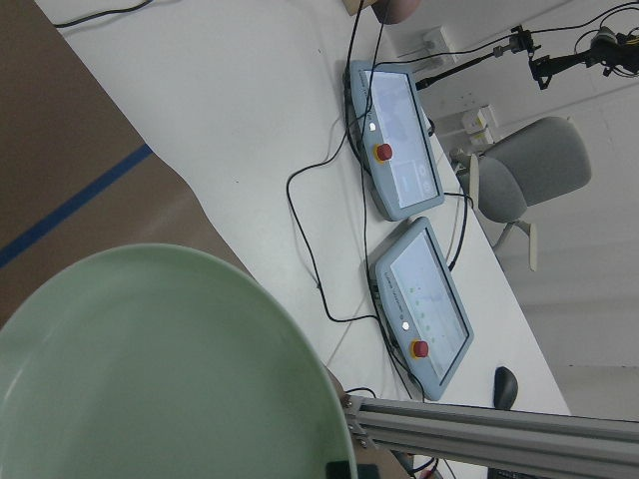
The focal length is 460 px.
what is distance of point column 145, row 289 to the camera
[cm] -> Depth: 21.0 cm.
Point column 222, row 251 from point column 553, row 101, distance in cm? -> I get 231.6 cm.
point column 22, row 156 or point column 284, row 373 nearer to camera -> Should be point column 284, row 373.
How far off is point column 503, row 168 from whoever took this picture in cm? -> About 177.1 cm from the camera.
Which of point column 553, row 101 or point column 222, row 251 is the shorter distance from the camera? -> Point column 222, row 251 is in front.
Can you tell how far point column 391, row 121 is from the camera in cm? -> That's 88.9 cm.
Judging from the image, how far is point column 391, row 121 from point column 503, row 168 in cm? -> I get 104.7 cm.
